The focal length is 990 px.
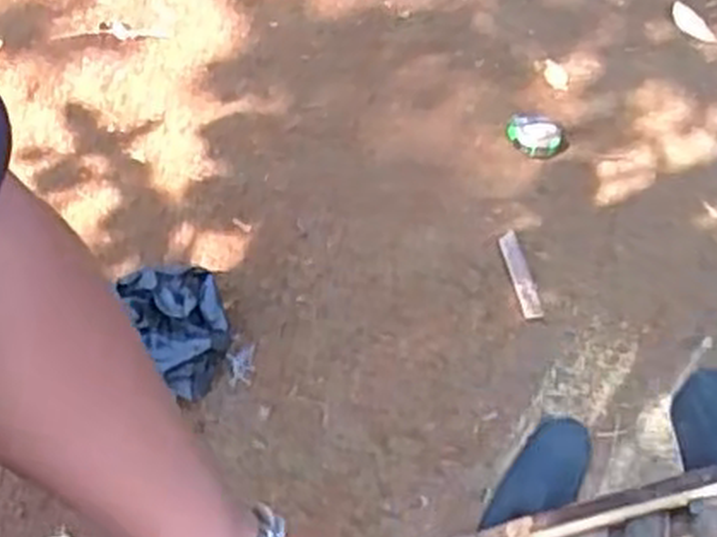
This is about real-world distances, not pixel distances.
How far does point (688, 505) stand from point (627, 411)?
33.56 inches

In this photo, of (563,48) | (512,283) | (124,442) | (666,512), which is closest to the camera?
(124,442)

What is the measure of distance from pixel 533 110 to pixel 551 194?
0.168m

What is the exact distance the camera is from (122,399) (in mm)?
411

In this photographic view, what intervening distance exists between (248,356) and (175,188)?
0.307 metres

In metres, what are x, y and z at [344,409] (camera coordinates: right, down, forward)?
(-0.022, 0.197, 1.416)

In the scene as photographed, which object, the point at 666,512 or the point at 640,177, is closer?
the point at 666,512

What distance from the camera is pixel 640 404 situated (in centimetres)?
146.2

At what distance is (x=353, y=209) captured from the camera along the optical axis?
1554 millimetres

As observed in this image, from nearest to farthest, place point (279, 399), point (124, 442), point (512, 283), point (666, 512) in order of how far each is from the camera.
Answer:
point (124, 442), point (666, 512), point (279, 399), point (512, 283)

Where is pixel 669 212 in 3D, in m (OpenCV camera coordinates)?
(0.491, -0.092, 1.637)

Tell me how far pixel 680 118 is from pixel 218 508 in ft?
4.820

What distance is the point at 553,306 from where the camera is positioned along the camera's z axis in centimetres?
153.2

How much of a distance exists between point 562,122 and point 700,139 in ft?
0.756

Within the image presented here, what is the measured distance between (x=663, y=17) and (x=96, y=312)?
163.7 centimetres

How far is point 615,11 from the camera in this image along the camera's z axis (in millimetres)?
1816

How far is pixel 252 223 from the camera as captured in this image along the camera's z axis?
1.518 meters

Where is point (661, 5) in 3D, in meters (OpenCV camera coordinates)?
(0.545, -0.479, 1.836)

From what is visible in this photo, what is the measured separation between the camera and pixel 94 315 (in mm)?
396

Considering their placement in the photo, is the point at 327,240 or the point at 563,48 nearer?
the point at 327,240

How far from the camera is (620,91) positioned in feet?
5.687

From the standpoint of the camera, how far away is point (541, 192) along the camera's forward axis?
161.8cm
